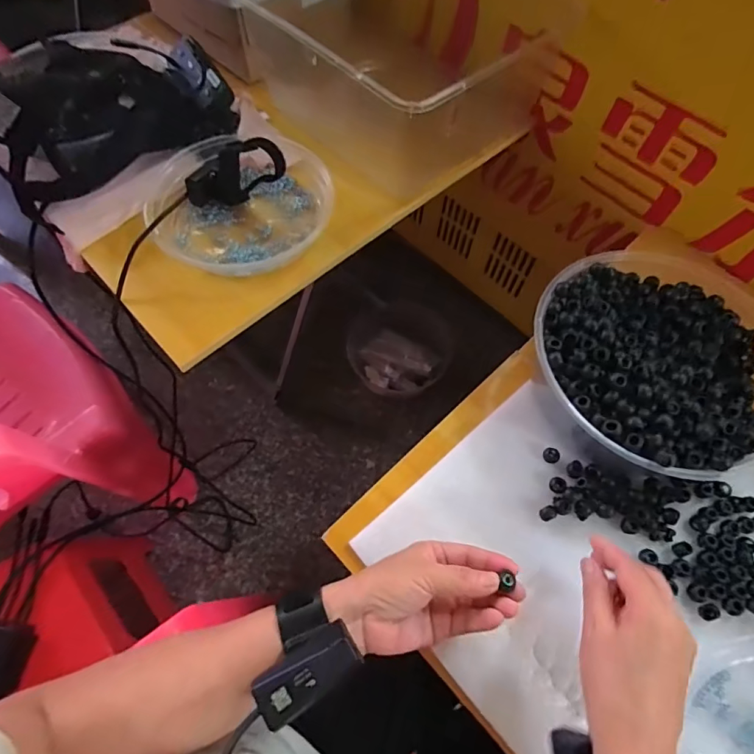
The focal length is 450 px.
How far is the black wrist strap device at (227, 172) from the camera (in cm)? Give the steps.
Edge pixels: (190, 203), (276, 145)
True span ≈ 13.0 cm
Span in the image = sqrt((276 - 190)^2 + (203 - 145)^2) = 104 px
Depth = focal length * true span / span in the image = 450 * 13.0 / 104 = 56.2 cm
